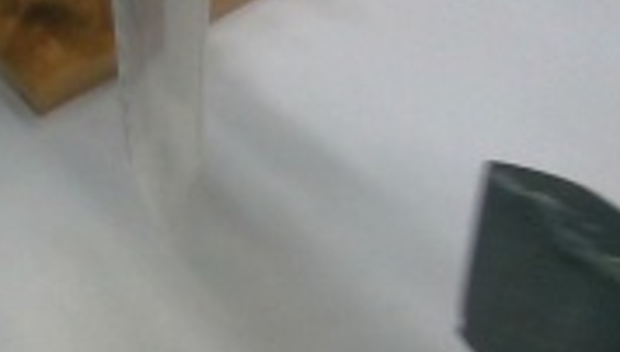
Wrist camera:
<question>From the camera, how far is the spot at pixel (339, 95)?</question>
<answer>Somewhere near 11.8 in.</answer>
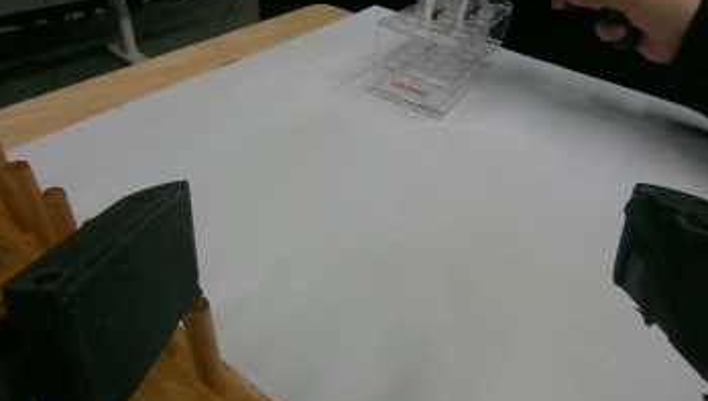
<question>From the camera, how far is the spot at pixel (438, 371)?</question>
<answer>Somewhere near 8.9 in.</answer>
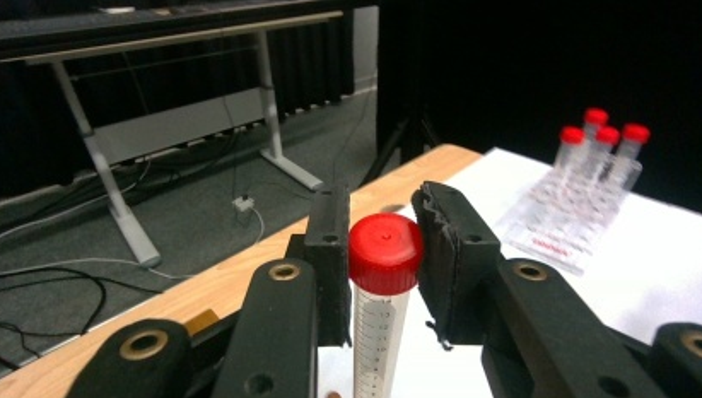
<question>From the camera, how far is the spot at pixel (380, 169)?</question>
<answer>Somewhere near 63.9 in.</answer>
